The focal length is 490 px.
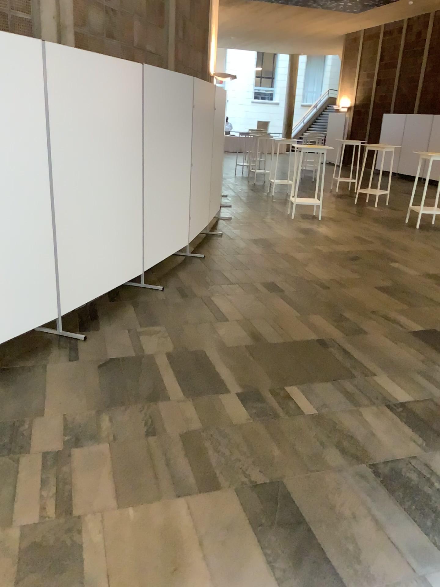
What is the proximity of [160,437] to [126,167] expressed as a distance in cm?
240

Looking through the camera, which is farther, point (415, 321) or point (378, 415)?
point (415, 321)

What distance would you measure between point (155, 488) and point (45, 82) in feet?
8.02

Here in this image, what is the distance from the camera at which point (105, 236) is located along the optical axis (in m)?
3.92

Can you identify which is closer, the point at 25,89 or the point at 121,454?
the point at 121,454

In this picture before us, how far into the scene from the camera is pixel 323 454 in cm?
243

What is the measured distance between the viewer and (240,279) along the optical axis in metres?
4.97

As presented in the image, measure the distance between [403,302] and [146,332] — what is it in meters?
2.45

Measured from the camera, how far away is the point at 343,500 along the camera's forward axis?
2.13 metres

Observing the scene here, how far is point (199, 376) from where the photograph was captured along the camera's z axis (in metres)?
3.11

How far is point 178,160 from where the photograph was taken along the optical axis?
16.4 ft

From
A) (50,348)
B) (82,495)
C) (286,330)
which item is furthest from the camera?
(286,330)

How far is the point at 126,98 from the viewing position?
3887 millimetres

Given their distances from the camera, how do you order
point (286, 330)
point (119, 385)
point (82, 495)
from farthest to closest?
point (286, 330), point (119, 385), point (82, 495)

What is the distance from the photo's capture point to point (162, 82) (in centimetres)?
444

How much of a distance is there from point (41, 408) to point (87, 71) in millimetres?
2263

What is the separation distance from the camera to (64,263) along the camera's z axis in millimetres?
3449

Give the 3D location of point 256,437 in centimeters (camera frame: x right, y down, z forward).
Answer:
(19, 76, 253)

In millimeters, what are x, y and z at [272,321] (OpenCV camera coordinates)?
(427, 241, 4027)

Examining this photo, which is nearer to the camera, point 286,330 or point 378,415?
point 378,415

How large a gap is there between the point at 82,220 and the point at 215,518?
7.70ft

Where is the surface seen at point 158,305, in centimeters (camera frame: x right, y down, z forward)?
(-54, 11, 423)

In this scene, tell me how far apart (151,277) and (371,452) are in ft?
9.79
